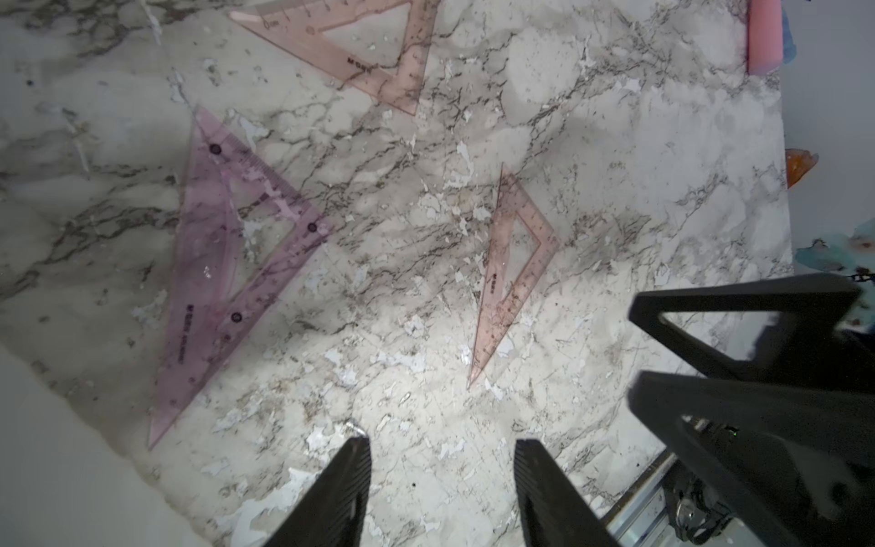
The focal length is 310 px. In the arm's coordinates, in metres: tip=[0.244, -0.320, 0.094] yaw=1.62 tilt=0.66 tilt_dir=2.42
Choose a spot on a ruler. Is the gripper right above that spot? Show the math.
Ruler: pixel (290, 23)
Spot straight below the gripper: (371, 376)
Offset right in the picture ≈ -0.038 m
Offset up in the picture ≈ 0.161 m
Picture right, in the arm's axes = (cos(yaw), sin(yaw)) = (cos(1.62), sin(1.62)) = (-0.049, 0.999)
Picture up, in the arm's axes = (-sin(yaw), cos(yaw)) = (-0.999, -0.049)
Move = offset right × picture right + offset up × picture up = -0.038 × (-0.049, 0.999) + 0.161 × (-0.999, -0.049) = (-0.159, -0.046) m
Goal = tip + move = (0.244, -0.320) + (-0.159, -0.046) = (0.085, -0.366) m
Length of the move = √((-0.159)² + (-0.046)²) = 0.166 m
Lined up (within 0.02 m)? 0.166 ≥ 0.02, so no
